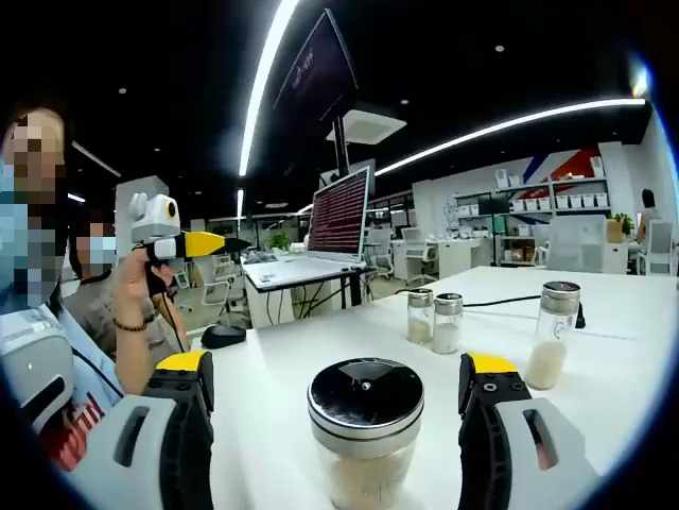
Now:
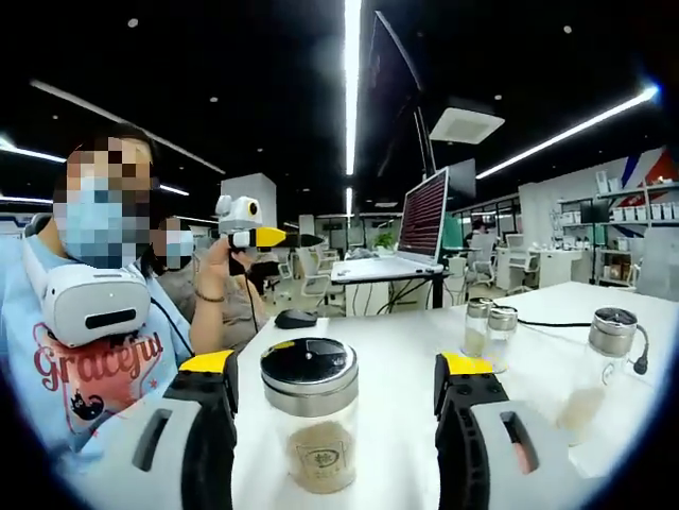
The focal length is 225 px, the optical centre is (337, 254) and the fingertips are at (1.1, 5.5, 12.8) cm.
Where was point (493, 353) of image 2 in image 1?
[442, 336]
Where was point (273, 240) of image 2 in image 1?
[208, 248]
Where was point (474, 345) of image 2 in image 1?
[419, 332]
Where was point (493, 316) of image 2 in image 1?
[440, 303]
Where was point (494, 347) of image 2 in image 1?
[442, 331]
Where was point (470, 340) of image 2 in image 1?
[414, 328]
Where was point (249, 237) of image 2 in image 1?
[176, 245]
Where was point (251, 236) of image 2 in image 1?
[178, 244]
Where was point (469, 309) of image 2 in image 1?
[410, 300]
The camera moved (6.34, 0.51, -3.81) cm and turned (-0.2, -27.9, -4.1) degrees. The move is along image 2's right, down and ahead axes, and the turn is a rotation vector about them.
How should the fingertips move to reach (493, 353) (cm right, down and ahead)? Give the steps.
In image 1: (442, 336)
Lens distortion: too large to triangulate
Depth: about 22.2 cm
Right of the camera: about 20.7 cm
Down from the camera: about 13.0 cm
Offset = (right, down, depth) - fingertips = (20.7, 13.0, 22.2) - (1.1, 5.5, 12.8) = (19.6, 7.5, 9.4) cm
Between the fingers? no
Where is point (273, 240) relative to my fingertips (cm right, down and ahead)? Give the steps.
In image 1: (208, 248)
Lens distortion: too large to triangulate
Depth: about 30.3 cm
Right of the camera: about -8.9 cm
Down from the camera: about -1.9 cm
Offset = (right, down, depth) - fingertips = (-8.9, -1.9, 30.3) - (1.1, 5.5, 12.8) = (-10.0, -7.4, 17.5) cm
Between the fingers? no
